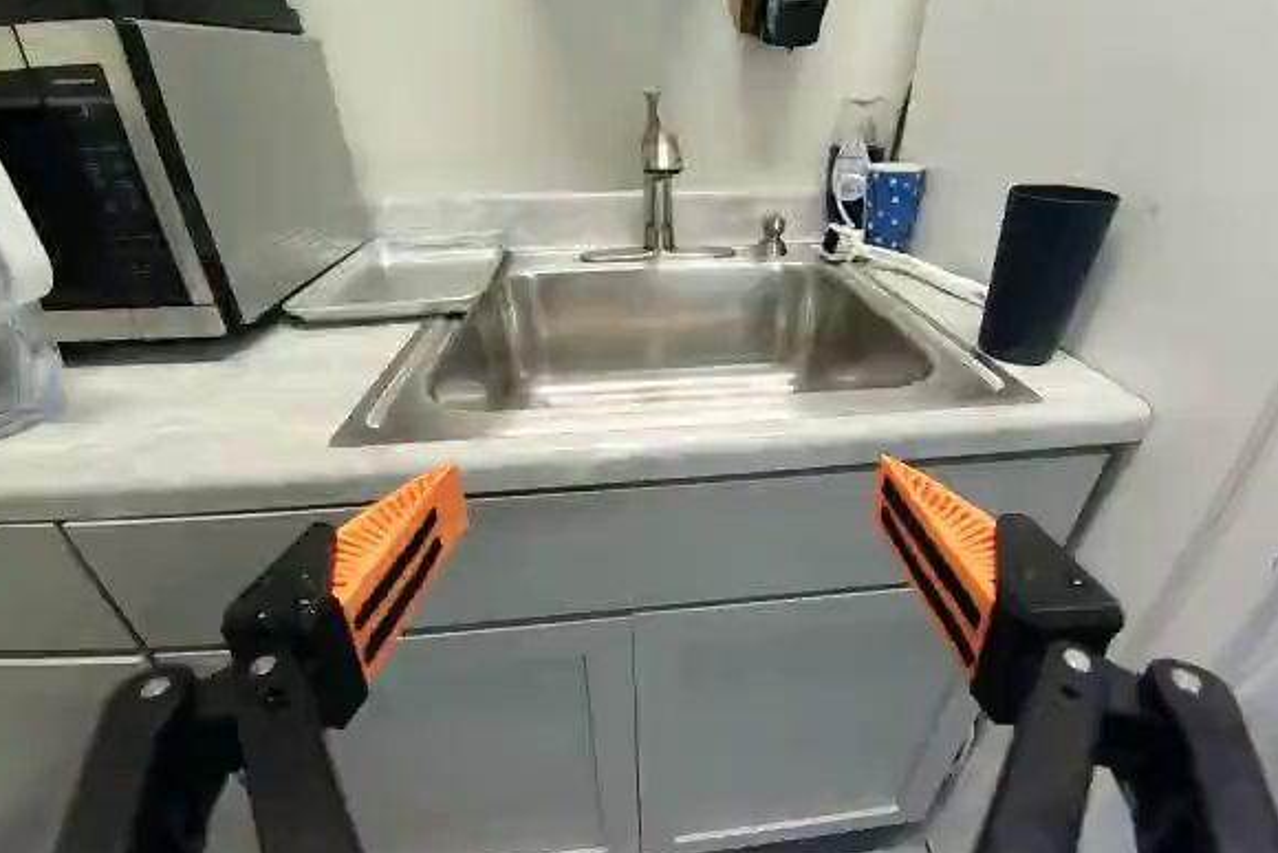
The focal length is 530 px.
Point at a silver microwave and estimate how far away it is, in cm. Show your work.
Position in the image: (175, 157)
Opposite edges: (147, 21), (160, 338)
Apparent size = √((160 - 147)² + (338 - 21)²) = 317 px
Real size ≈ 29.8 cm
Distance from the camera = focal length · real size / apparent size = 530 · 29.8 / 317 = 49.8 cm
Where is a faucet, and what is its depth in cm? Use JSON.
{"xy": [659, 150], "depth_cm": 63.7}
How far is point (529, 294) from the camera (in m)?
0.833
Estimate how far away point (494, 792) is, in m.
0.660
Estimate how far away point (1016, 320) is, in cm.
52.7
